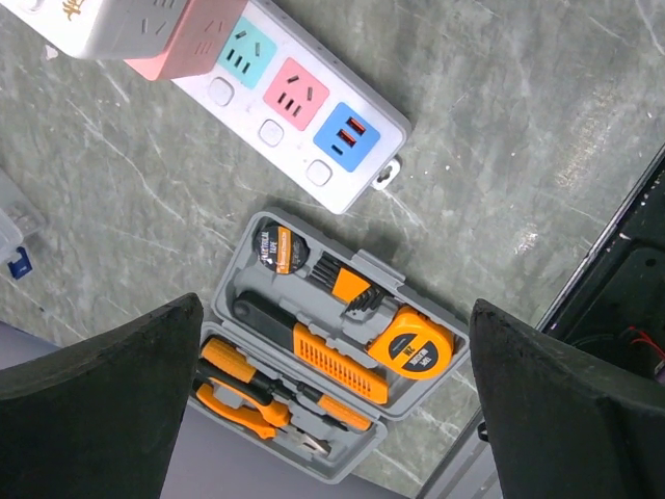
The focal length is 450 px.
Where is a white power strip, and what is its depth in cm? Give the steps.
Position in the image: (280, 90)
Edges: (226, 44), (378, 175)
Span in pixels = √((378 − 226)² + (175 − 44)²) = 201 px
Real span ≈ 12.7 cm
Distance = focal length × real span / span in pixels = 450 × 12.7 / 201 = 28.4 cm
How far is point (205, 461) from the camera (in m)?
0.482
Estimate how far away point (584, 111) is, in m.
0.281
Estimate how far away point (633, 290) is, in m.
0.319
